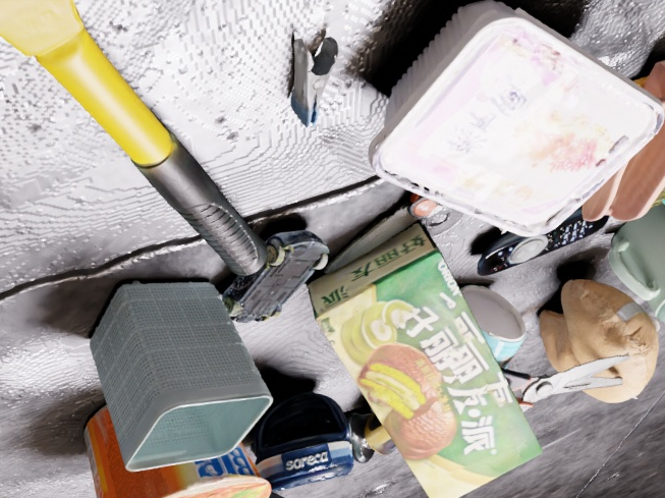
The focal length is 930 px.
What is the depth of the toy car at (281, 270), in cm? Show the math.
Opposite edges: (314, 234), (231, 318)
Real size ≈ 9.0 cm
Apparent size = √((314 − 231)² + (318 − 234)²) = 118 px
Distance = focal length × real size ÷ apparent size = 930 × 9.0 ÷ 118 = 70.9 cm
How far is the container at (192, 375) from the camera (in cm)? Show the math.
Opposite edges: (153, 282), (206, 459)
Real size ≈ 13.6 cm
Apparent size = √((206 − 153)² + (459 − 282)²) = 185 px
Distance = focal length × real size ÷ apparent size = 930 × 13.6 ÷ 185 = 68.4 cm
